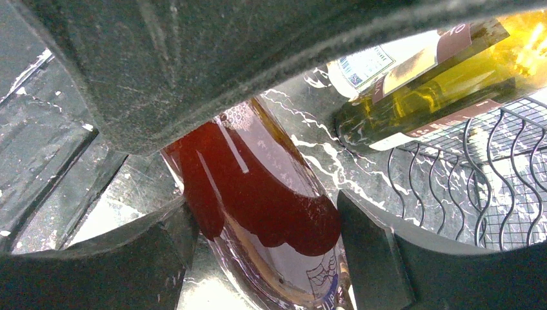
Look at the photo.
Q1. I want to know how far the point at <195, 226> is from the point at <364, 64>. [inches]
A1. 11.3 inches

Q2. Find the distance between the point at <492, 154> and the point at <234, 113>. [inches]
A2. 20.8 inches

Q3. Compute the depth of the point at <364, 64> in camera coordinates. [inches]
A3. 12.4 inches

